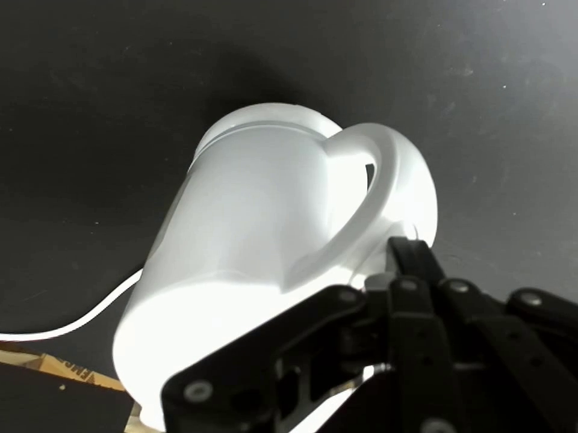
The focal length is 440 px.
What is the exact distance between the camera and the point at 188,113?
326mm

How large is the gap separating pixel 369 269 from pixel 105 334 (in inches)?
15.81

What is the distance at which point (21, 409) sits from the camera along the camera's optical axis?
739mm

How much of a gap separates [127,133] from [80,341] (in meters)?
0.274

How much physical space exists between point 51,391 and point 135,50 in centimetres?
68.2

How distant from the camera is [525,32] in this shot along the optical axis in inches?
10.58

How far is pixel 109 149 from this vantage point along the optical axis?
350mm

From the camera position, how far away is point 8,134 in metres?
0.350

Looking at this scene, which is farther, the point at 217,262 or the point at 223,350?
the point at 217,262

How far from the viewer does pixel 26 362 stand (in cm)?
80.2

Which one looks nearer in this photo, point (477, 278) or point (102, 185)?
point (102, 185)

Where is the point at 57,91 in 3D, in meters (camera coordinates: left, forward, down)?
(0.160, 0.325, -0.088)

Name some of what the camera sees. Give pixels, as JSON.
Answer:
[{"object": "kettle", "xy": [243, 204]}]

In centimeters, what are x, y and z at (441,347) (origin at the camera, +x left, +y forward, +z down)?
(-3.2, 9.1, 2.8)

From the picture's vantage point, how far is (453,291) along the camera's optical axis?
0.121 m

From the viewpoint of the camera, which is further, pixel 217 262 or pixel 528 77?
pixel 528 77

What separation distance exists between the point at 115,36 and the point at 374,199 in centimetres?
21.6

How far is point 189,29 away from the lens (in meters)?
0.290
